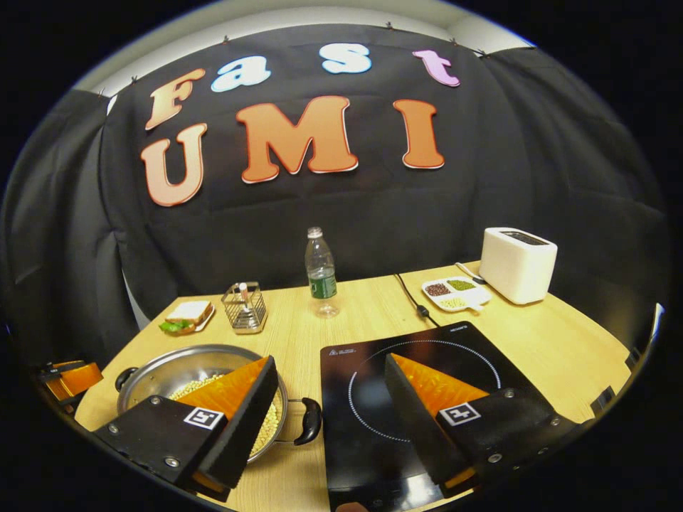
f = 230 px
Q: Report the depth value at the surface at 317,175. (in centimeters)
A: 67.1 cm
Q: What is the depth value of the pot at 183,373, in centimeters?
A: 27.4 cm
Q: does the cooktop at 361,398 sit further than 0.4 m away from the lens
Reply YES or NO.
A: NO
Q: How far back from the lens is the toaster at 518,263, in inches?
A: 15.9 in
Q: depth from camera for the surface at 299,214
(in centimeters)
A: 70.9 cm
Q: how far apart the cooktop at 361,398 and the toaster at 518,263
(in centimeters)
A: 45.6 cm
